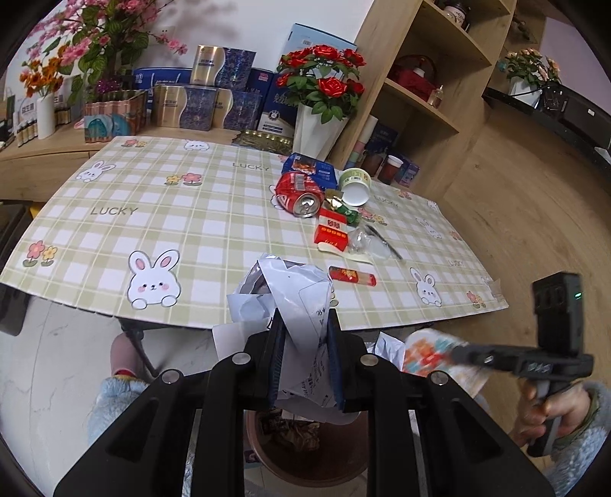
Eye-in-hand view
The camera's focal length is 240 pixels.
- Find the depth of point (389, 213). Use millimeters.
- It's 625 millimeters away.
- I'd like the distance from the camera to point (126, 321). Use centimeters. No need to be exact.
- Roughly 21 centimeters from the viewpoint.
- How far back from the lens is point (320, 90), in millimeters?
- About 567 millimeters.
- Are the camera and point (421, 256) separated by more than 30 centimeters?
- yes
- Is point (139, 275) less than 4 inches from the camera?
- no
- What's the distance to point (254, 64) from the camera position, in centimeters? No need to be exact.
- Its depth is about 73 centimeters.
